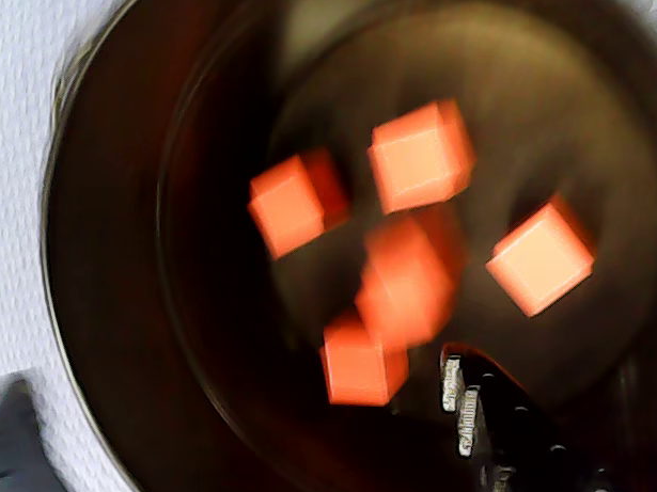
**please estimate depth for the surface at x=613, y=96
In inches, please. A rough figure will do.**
It's 7 in away.

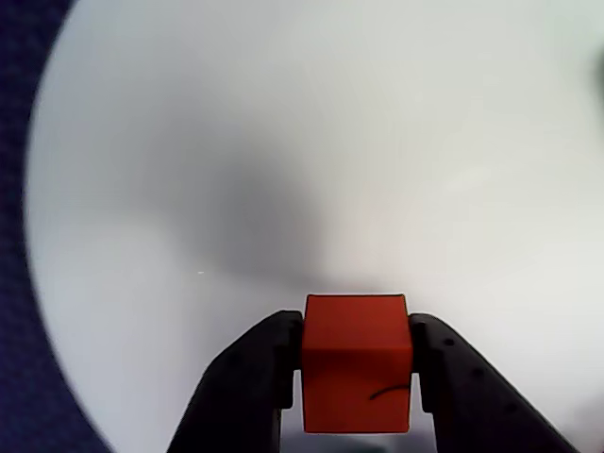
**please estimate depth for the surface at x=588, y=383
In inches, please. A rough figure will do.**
It's 6 in away.

